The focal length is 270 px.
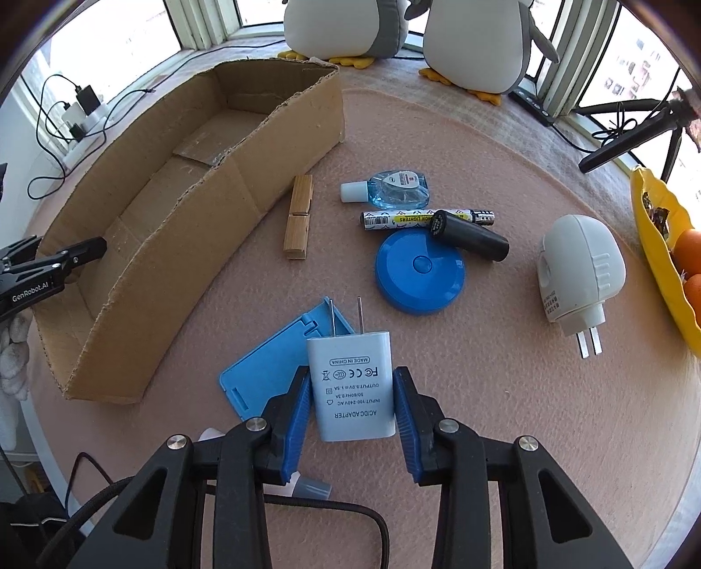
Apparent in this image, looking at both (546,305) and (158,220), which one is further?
(158,220)

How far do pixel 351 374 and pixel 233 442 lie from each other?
0.06 metres

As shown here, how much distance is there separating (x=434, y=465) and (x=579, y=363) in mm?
144

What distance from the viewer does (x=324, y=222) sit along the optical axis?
164 millimetres

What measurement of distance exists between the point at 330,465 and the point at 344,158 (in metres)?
0.20

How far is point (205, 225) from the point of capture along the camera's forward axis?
11.7 cm

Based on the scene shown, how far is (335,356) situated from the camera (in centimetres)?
11.0

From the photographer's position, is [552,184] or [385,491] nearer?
[385,491]

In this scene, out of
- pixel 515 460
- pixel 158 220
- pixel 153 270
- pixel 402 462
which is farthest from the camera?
pixel 158 220

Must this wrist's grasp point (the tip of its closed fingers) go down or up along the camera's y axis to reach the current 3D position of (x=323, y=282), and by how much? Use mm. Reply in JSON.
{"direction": "up", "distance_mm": 48}

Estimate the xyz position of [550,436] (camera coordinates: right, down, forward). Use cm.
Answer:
(12.2, 8.2, 11.8)

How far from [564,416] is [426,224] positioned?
15.1 centimetres

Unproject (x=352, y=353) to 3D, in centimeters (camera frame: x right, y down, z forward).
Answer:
(0.0, 2.1, 11.0)

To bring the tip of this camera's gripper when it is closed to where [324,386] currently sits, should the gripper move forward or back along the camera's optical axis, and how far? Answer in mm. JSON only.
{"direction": "back", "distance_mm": 20}

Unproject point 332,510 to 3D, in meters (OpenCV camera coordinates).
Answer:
(-0.010, 0.110, 0.113)

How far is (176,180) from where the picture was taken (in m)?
0.18

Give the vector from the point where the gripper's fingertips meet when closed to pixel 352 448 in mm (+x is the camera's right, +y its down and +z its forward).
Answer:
(-1, 37, -5)

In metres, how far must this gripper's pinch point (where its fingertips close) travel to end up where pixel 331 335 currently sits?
0.03

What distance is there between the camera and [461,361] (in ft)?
0.45

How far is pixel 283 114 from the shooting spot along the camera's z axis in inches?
4.49

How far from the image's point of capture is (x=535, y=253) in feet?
0.51

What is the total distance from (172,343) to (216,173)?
106 millimetres

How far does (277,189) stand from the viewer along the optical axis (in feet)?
0.51

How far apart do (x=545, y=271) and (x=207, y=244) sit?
0.19m

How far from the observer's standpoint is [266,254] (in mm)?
158

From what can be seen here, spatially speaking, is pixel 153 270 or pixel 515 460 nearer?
pixel 515 460

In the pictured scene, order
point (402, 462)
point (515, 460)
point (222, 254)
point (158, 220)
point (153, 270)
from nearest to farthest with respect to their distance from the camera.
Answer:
point (515, 460), point (153, 270), point (402, 462), point (222, 254), point (158, 220)
